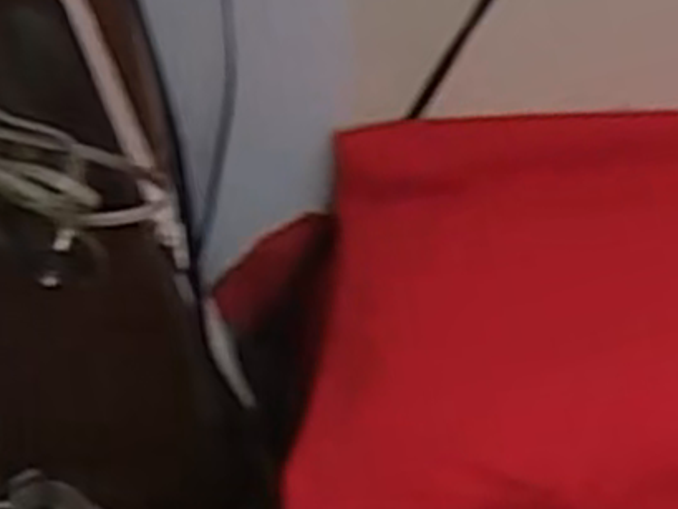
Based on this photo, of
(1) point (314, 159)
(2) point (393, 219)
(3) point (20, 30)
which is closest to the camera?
(3) point (20, 30)

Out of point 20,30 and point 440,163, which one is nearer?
point 20,30

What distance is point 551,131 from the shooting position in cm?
80.8

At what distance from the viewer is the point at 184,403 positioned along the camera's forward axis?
940mm

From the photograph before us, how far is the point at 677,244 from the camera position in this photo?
0.73m

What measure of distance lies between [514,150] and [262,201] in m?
0.19

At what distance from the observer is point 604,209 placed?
758 mm

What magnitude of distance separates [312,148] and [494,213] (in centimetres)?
15.3

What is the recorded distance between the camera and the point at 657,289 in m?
0.71

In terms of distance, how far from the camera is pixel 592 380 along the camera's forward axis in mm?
699

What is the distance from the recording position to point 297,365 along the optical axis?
0.93 m

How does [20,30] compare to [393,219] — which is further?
[393,219]

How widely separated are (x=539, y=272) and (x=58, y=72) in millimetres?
289

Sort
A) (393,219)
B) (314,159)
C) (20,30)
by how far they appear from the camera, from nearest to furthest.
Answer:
(20,30) < (393,219) < (314,159)

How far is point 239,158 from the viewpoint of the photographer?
888 millimetres

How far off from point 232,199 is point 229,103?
0.08 metres

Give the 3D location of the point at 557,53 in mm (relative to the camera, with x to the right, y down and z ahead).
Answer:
(142, -130, 829)

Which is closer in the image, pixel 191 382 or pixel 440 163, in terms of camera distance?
pixel 440 163

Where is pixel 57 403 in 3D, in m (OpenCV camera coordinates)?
(-0.211, 0.111, 0.978)

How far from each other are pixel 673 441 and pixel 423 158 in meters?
0.24

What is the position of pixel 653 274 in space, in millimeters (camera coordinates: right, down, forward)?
(176, 11, 719)

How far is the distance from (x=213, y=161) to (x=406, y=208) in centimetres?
17.7

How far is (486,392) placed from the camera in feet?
2.29
